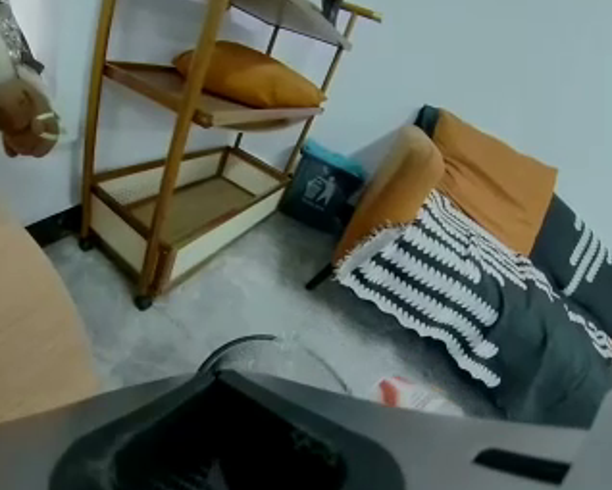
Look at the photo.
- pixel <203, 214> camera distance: 88.0cm
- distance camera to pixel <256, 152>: 124.0cm
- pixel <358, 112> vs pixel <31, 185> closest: pixel <31, 185>
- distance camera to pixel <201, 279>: 73.9cm
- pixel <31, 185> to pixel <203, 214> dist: 52.1cm
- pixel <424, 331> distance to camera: 76.7cm
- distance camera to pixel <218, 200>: 97.8cm
